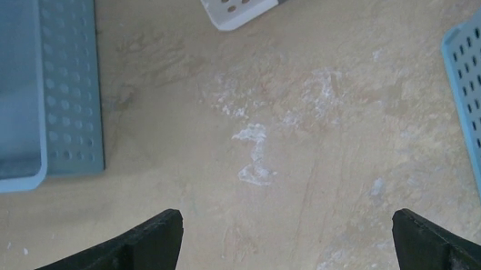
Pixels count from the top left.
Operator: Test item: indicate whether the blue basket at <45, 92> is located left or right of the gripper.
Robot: Left.
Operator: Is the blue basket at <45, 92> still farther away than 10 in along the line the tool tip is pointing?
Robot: No.
